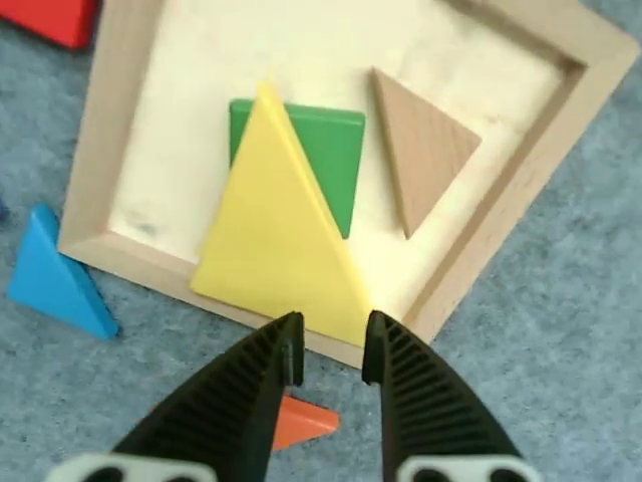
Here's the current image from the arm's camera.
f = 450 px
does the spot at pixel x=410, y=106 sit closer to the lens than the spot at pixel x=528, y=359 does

yep

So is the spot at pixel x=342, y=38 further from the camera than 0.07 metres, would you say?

yep

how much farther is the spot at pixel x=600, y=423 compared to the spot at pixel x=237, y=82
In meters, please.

0.056 metres

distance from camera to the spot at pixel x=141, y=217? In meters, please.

0.140 metres

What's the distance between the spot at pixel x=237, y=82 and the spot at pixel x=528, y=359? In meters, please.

0.136 metres

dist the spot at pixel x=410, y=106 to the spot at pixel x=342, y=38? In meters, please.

0.025 metres

